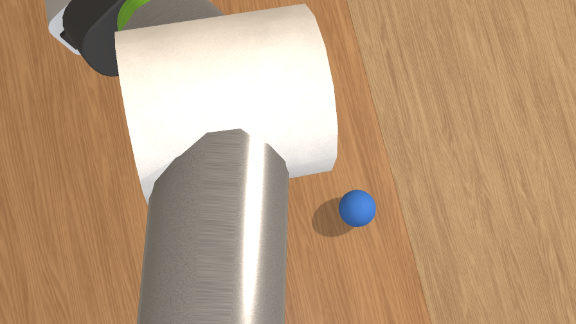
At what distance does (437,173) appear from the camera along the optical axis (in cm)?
167.0

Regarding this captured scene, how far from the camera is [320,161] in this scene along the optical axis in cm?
35.7

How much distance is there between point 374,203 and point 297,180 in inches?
3.73

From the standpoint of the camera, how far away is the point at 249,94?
1.083ft

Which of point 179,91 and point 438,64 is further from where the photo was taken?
point 438,64

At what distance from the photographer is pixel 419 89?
1.70 meters

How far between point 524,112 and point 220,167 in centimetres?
152.9

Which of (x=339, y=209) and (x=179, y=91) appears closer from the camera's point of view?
(x=179, y=91)

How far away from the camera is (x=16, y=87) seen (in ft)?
2.61

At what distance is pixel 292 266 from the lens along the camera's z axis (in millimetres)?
805

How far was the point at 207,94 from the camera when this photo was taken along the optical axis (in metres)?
0.33

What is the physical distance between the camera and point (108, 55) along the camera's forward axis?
449mm

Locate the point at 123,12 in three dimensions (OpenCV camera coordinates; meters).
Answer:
(-0.102, -0.092, 0.429)

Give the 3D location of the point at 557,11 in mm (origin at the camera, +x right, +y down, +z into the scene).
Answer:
(684, -382, 1769)

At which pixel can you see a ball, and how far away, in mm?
(357, 208), 780 mm

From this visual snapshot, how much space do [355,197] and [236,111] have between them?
1.546ft

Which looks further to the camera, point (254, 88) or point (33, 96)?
point (33, 96)

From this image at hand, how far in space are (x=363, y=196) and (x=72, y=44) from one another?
40.5cm
